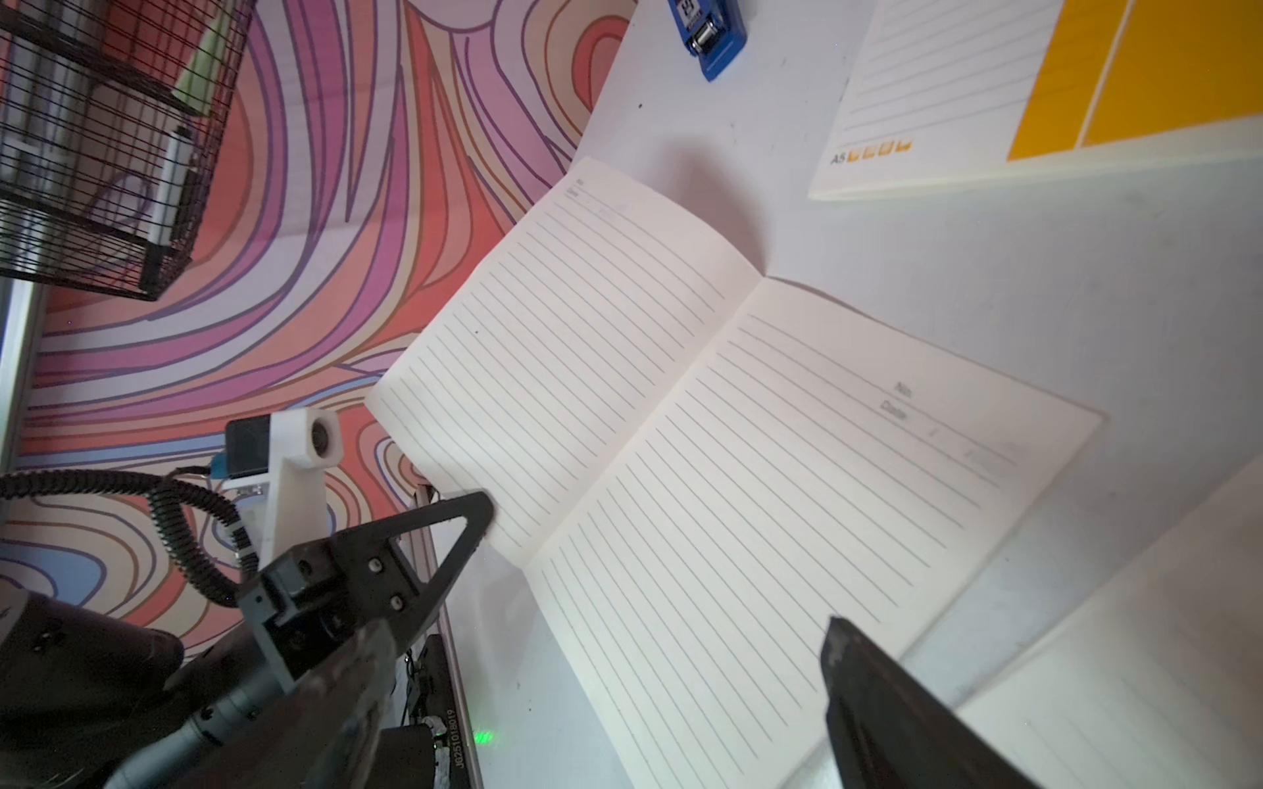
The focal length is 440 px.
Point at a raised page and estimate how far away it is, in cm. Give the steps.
Pixel: (567, 320)
Endpoints: (440, 486), (679, 207)
Size in the image = √((679 − 440)² + (486 − 207)²) = 367 px
True size ≈ 21.0 cm
Distance = focal length × true size / size in the image = 440 × 21.0 / 367 = 25.2 cm
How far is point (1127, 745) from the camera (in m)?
0.110
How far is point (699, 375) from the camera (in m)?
0.252
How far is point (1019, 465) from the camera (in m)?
0.140
